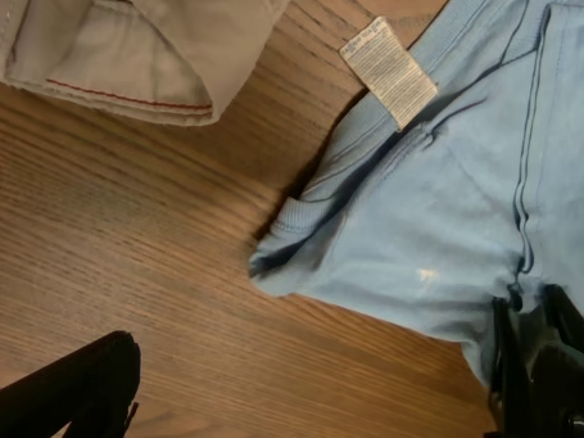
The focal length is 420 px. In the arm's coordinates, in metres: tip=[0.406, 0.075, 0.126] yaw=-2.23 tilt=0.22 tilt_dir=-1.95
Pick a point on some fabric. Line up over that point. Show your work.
Fabric: at (558, 179)
Spot straight below the gripper: (282, 176)
Gap right in the image ≈ 0.160 m
Gap up in the image ≈ -0.009 m
Image right, in the arm's axes = (cos(yaw), sin(yaw)) = (cos(-2.23), sin(-2.23)) = (-0.612, -0.790)
Image up, in the arm's axes = (-sin(yaw), cos(yaw)) = (0.790, -0.612)
Move = gap right * image right + gap up * image up = 0.160 * (-0.612, -0.790) + (-0.009) * (0.790, -0.612) = (-0.105, -0.121) m
New position = tip + move = (0.406, 0.075) + (-0.105, -0.121) = (0.301, -0.046) m
Length of the move = sqrt((-0.105)^2 + (-0.121)^2) = 0.160 m
Lined up to begin with (within 0.02 m)? 0.160 >= 0.02, so no
